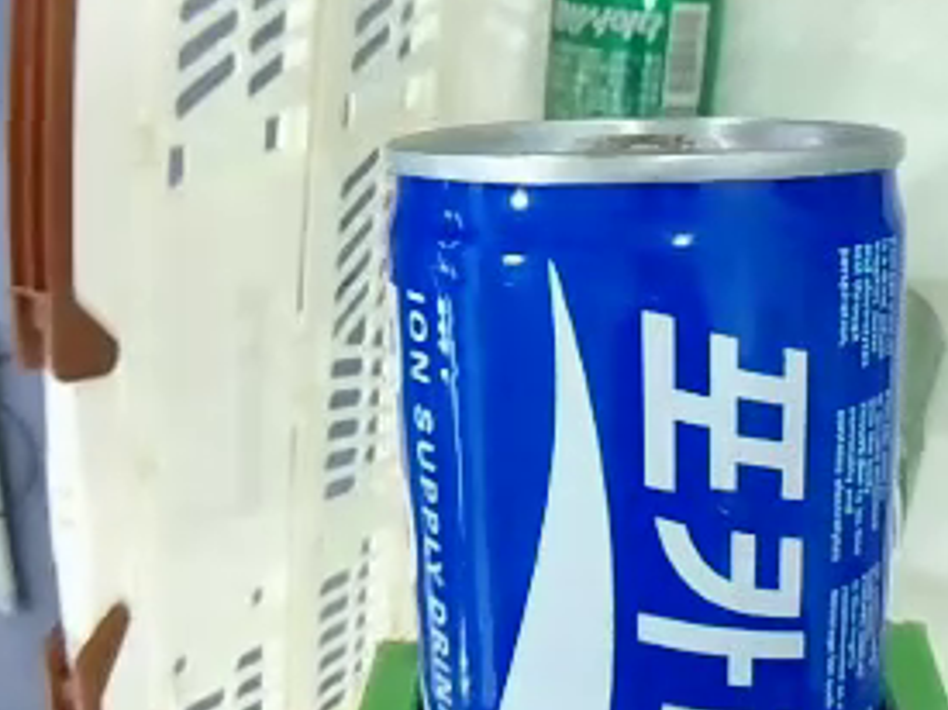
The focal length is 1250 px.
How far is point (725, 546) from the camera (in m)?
0.108
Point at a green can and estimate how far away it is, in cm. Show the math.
Position in the image: (632, 39)
Opposite edges: (550, 35), (719, 46)
Size in pixels = √((719 − 550)² + (46 − 35)²) = 169 px
Real size ≈ 4.9 cm
Distance from the camera = focal length × real size ÷ size in pixels = 1250 × 4.9 ÷ 169 = 36.2 cm
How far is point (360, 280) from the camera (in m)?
0.395
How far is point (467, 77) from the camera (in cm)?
41.6
